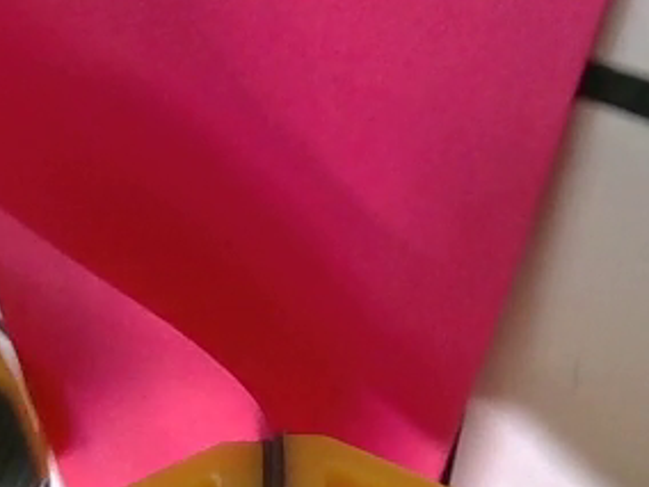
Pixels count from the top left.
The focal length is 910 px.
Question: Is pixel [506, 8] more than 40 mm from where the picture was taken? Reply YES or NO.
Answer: YES

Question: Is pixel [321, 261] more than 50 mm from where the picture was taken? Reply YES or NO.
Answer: YES

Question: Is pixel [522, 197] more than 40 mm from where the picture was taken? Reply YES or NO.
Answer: YES

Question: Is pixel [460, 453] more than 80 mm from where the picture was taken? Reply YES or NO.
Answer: YES

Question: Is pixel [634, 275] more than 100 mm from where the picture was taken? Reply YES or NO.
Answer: NO

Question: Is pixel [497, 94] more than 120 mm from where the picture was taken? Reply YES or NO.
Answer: NO

